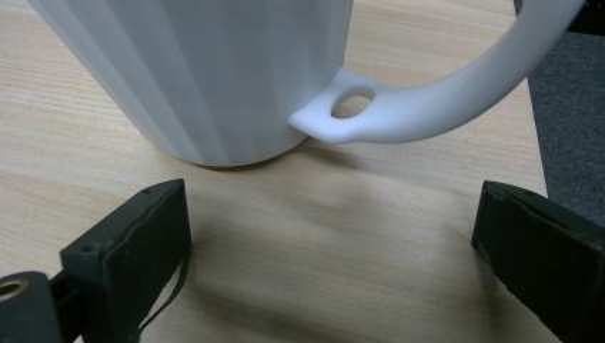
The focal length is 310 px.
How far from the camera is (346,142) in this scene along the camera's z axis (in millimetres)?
87

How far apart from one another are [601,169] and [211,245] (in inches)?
39.30

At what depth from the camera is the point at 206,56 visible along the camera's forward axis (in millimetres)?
65

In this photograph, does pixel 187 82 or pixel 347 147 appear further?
pixel 347 147

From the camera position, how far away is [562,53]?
0.948m

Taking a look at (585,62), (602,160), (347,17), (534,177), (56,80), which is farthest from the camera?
(585,62)

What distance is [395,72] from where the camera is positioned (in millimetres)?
136

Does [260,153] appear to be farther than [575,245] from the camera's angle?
Yes

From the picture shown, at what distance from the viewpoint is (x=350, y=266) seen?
0.320ft

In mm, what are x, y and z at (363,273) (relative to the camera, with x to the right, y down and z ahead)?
(19, 32, 96)

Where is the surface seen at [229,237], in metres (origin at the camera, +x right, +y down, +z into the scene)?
(-0.024, 0.022, 0.102)

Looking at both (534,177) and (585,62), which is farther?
(585,62)

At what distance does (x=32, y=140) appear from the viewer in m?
0.120

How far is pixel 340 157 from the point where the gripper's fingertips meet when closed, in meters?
0.013

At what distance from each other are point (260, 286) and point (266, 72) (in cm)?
6.2

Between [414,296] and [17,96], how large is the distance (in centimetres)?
17.3

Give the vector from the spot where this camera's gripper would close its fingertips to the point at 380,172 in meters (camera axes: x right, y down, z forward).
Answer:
(0.020, -0.006, 0.001)

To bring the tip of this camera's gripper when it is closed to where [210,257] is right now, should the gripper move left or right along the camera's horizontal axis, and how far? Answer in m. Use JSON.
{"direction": "left", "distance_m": 0.038}

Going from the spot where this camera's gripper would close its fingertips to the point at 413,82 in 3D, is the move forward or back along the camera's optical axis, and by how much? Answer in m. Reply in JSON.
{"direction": "forward", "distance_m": 0.021}

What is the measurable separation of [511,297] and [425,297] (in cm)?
2.6

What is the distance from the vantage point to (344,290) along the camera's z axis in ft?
0.308

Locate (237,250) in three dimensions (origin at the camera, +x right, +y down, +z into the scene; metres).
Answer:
(-0.021, 0.026, 0.100)

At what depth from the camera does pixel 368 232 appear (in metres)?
0.102

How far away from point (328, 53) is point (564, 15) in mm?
52

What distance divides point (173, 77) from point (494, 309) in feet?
0.355

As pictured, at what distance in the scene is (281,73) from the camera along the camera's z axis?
0.252 ft

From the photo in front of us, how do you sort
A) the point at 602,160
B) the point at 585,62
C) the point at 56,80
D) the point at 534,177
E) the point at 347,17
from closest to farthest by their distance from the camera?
the point at 347,17, the point at 534,177, the point at 56,80, the point at 602,160, the point at 585,62
